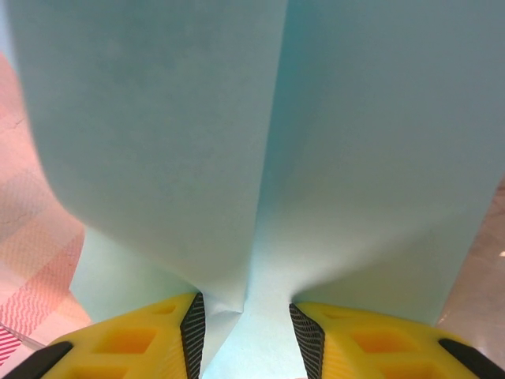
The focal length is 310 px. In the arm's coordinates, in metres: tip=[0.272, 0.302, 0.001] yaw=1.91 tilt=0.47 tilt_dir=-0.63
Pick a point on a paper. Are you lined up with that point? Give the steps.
Paper: at (237, 118)
Spot straight below the gripper: (255, 303)
Error right in the picture ~ -0.007 m
Error up in the picture ~ 0.056 m
Picture right, in the arm's axes = (cos(yaw), sin(yaw)) = (cos(1.91), sin(1.91)) = (-0.333, 0.943)
Picture up, in the arm's axes = (-sin(yaw), cos(yaw)) = (-0.943, -0.333)
Move = error right * picture right + error up * picture up = -0.007 * (-0.333, 0.943) + 0.056 * (-0.943, -0.333) = (-0.050, -0.025) m
New position = tip + move = (0.272, 0.302) + (-0.050, -0.025) = (0.222, 0.277) m
Distance to move = sqrt((-0.050)**2 + (-0.025)**2) = 0.056 m
Lined up (within 0.02 m)? 0.056 >= 0.02, so no
